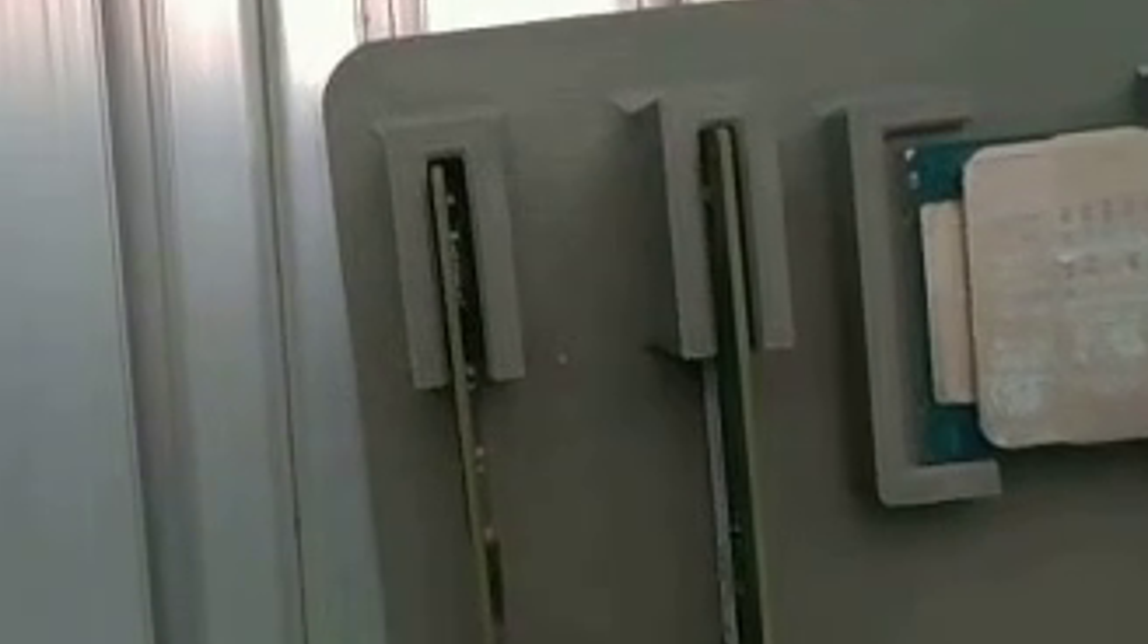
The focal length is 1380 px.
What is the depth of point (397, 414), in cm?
20.5
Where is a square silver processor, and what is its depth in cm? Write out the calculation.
Position in the image: (1100, 285)
Endpoints: (1088, 135), (1111, 439)
Apparent size = sqrt((1111 - 1088)**2 + (439 - 135)**2) = 305 px
Actual size ~ 4.3 cm
Distance from the camera = focal length * actual size / apparent size = 1380 * 4.3 / 305 = 19.5 cm
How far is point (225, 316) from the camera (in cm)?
21.6
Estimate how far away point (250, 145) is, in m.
0.214
